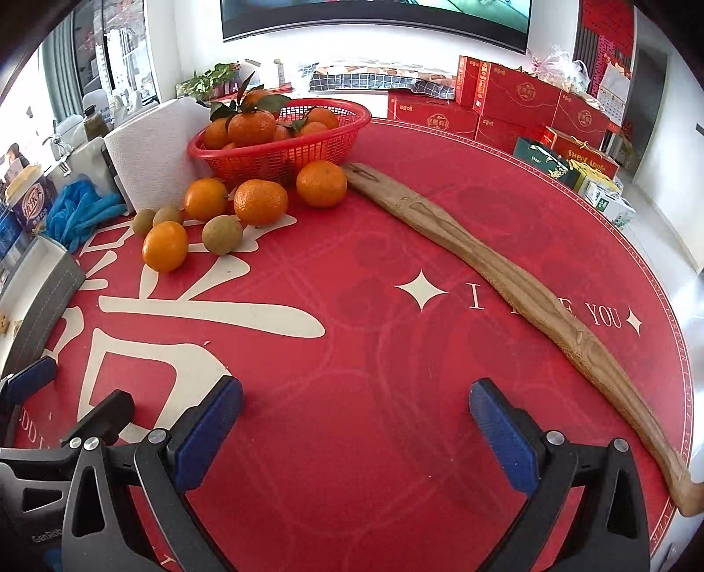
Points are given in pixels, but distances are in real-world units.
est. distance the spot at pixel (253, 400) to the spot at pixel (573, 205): 31.0 centimeters.
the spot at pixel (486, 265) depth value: 13.0 centimeters.
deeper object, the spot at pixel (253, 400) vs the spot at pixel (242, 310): The spot at pixel (242, 310).
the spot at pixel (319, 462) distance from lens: 8.4 centimeters.
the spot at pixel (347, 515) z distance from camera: 7.2 centimeters.
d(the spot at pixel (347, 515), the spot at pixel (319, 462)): 2.3 centimeters.
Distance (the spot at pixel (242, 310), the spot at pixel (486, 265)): 12.5 centimeters.
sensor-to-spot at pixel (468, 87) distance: 83.2 centimeters.
